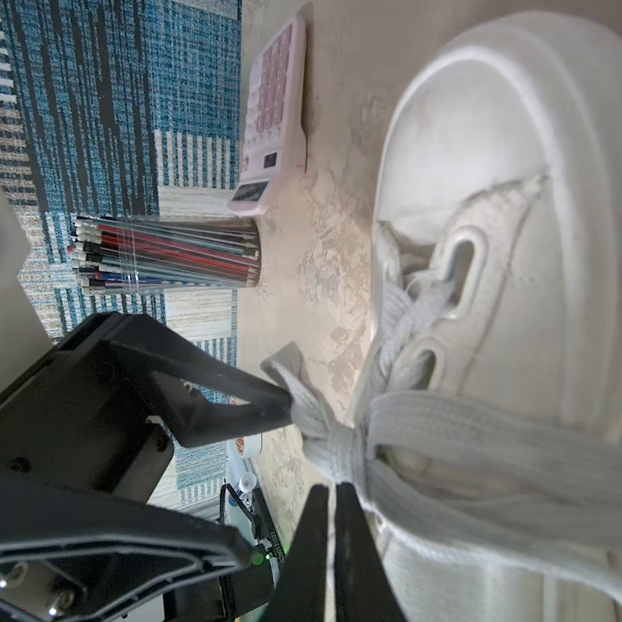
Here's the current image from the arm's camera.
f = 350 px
Q: Suppose a straight sweep across the picture passes the pink calculator near (x=272, y=158) and then the white sneaker near (x=525, y=236). Does it end on the left or right side?
A: right
Q: Viewing the camera frame through a mirror by mistake, on which side of the gripper would the pink calculator near (x=272, y=158) seem to be, right or left?
A: right
